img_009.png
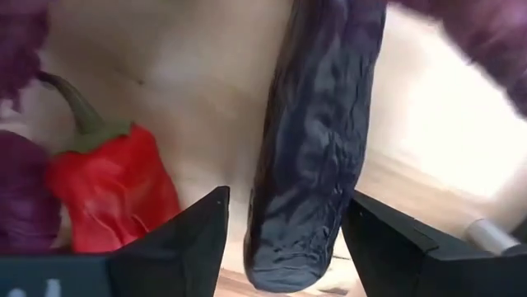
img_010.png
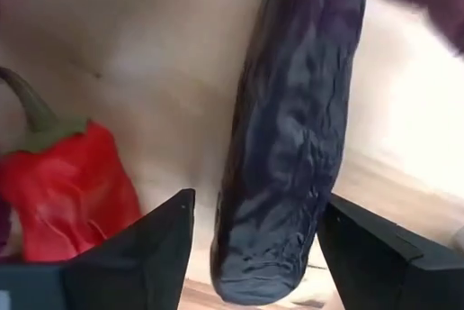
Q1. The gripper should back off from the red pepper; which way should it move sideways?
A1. right

